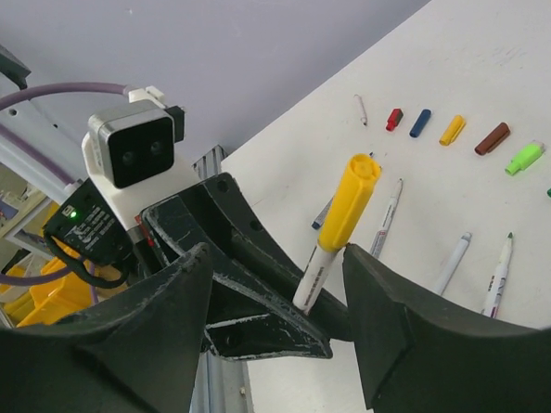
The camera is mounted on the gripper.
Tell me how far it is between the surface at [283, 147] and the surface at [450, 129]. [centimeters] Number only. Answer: 30.4
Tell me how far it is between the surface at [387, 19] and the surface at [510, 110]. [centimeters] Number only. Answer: 43.2
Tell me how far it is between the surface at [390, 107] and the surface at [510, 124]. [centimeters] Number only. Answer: 18.2
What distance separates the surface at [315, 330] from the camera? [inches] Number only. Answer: 6.6
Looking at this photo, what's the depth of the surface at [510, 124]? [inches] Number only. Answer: 15.5
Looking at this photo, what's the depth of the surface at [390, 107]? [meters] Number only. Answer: 0.542
